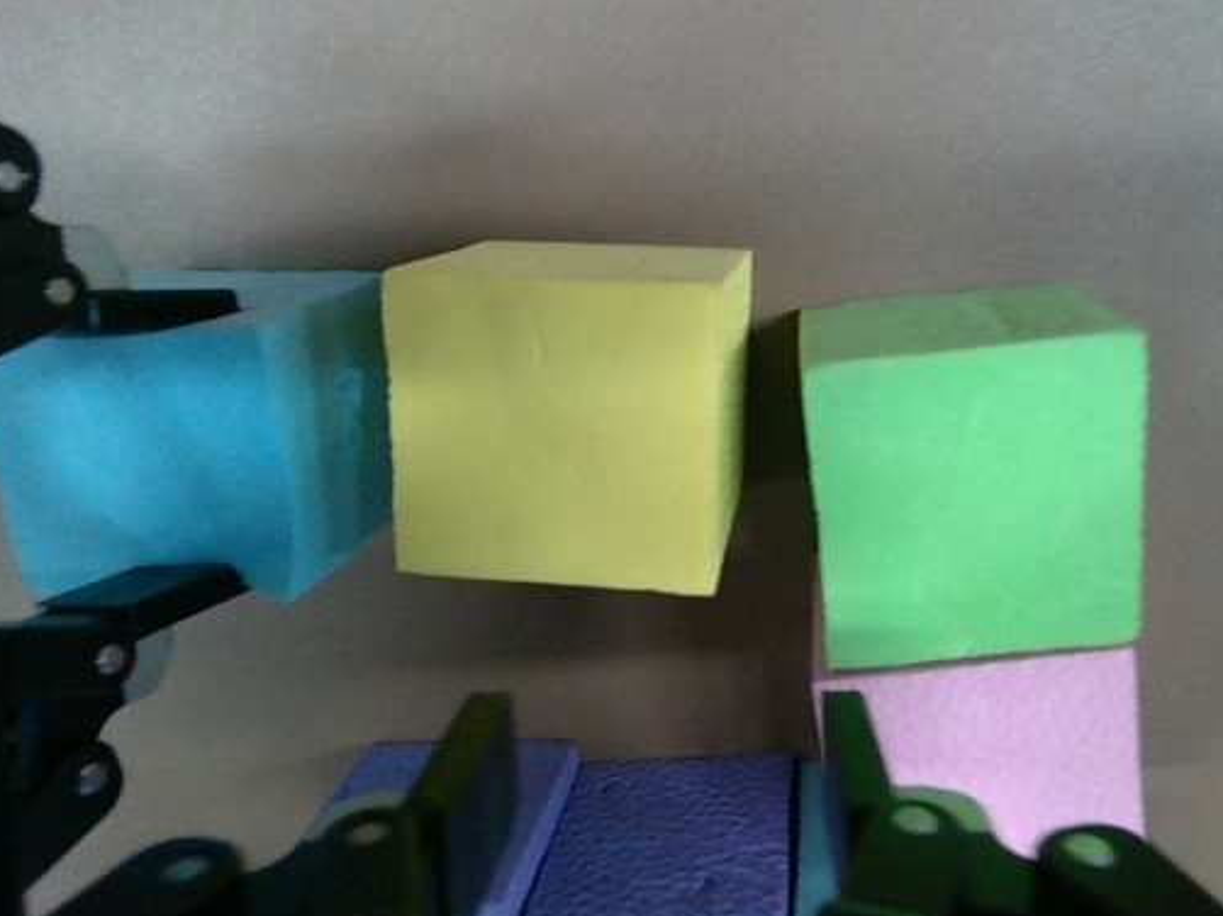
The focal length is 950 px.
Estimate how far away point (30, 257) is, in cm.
15.8
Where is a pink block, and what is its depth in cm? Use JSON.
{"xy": [1029, 734], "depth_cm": 17.7}
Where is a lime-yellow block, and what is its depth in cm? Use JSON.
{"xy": [563, 376], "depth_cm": 17.0}
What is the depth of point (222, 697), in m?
0.269
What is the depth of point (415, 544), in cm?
18.0
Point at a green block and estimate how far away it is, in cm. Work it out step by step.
Position in the image: (975, 422)
Edges: (814, 488), (1144, 460)
Apparent span = sqrt((1144 - 814)^2 + (488 - 460)^2) = 331 px
Real span ≈ 5.8 cm
Depth = focal length * real span / apparent span = 950 * 5.8 / 331 = 16.6 cm
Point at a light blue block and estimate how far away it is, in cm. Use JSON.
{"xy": [227, 437], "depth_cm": 18.4}
